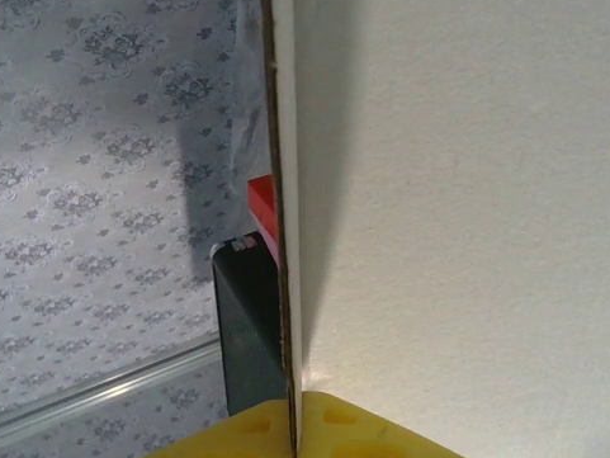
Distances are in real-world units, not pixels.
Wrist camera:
Pixel (408, 269) from pixel (373, 437), distance? Roughly is fine.
4 cm

Give the depth of pixel (528, 81) relative to the camera. Roughly is fine.
9 cm

Please report the distance between the lens and pixel (193, 223). Roughly is fine.
65 cm

which of pixel (91, 43) and pixel (315, 402) does the camera see from farther away
Pixel (91, 43)

